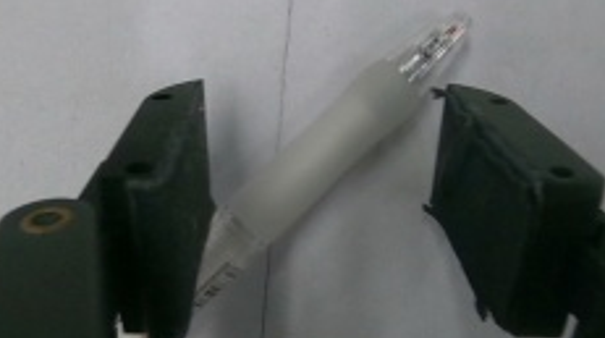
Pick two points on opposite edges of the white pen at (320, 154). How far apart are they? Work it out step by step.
Physical size ~ 1.0 cm
Edge pixels: (301, 134), (339, 174)
Size in the image = sqrt((339 - 301)**2 + (174 - 134)**2) = 55 px
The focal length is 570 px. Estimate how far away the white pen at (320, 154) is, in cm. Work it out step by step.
Depth = focal length * physical size / size in the image = 570 * 1.0 / 55 = 10.4 cm
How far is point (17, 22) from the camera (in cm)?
11.5
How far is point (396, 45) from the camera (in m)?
0.109
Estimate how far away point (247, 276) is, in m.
0.114
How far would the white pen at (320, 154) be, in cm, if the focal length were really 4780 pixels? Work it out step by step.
Depth = focal length * physical size / size in the image = 4780 * 1.0 / 55 = 86.9 cm
